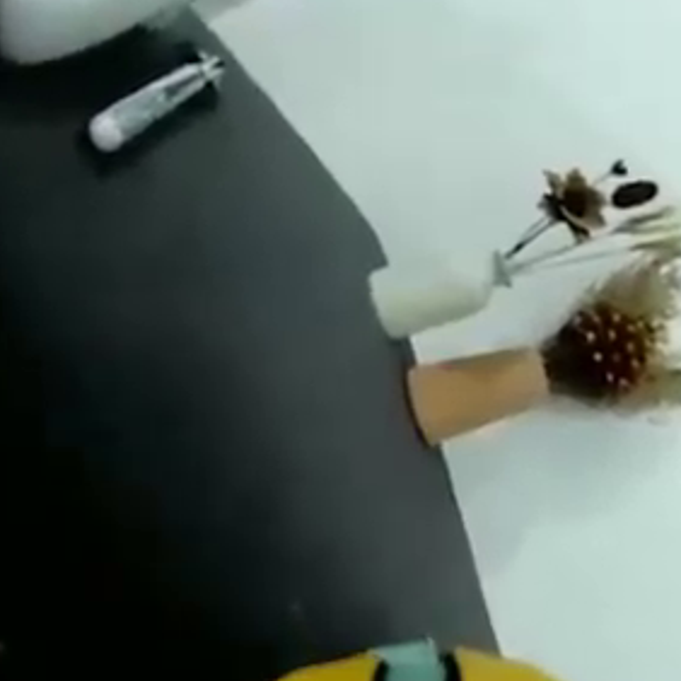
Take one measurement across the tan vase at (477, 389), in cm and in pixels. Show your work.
Physical size ≈ 6.7 cm
Edge pixels: (471, 359), (485, 422)
Apparent size = √((485 − 471)² + (422 − 359)²) = 65 px
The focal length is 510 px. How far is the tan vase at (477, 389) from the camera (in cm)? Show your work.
Depth = focal length × physical size / apparent size = 510 × 6.7 / 65 = 52.6 cm
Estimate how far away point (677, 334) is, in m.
0.616
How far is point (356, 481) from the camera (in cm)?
28.4
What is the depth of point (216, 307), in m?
0.176
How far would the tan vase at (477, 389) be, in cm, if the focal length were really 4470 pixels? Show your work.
Depth = focal length × physical size / apparent size = 4470 × 6.7 / 65 = 460.8 cm
